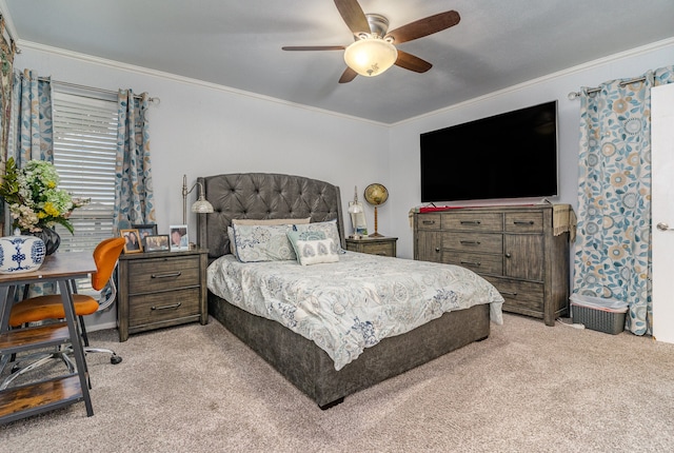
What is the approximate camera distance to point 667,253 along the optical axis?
2619 mm

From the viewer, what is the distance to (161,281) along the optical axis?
2828 mm

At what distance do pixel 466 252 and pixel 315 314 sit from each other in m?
2.46

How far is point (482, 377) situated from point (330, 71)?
2885 mm

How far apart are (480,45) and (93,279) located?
11.0 feet

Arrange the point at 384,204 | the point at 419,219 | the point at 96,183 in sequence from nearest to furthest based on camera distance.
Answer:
the point at 96,183 < the point at 419,219 < the point at 384,204

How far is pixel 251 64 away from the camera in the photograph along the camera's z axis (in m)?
3.10

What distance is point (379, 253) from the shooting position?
14.4 ft

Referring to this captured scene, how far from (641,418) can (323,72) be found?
132 inches

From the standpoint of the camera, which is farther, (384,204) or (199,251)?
(384,204)

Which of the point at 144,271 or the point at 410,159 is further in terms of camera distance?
the point at 410,159

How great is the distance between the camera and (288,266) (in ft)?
8.95

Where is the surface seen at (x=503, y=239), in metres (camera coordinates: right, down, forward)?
(1.69, 0.13, 3.35)

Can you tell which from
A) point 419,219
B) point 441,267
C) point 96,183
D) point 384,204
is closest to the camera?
point 441,267

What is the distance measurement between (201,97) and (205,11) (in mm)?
1327

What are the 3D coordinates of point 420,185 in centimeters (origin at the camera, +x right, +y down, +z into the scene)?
(118, -57, 467)

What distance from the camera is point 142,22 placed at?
2424 mm

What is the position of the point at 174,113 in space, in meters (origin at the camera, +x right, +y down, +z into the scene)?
(-1.64, -1.14, 3.35)

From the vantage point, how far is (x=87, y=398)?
165 cm

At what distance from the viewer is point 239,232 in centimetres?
307

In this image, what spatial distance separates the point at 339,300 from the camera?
1.79 m

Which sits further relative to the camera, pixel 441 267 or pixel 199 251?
pixel 199 251

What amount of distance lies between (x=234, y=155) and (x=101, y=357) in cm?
227
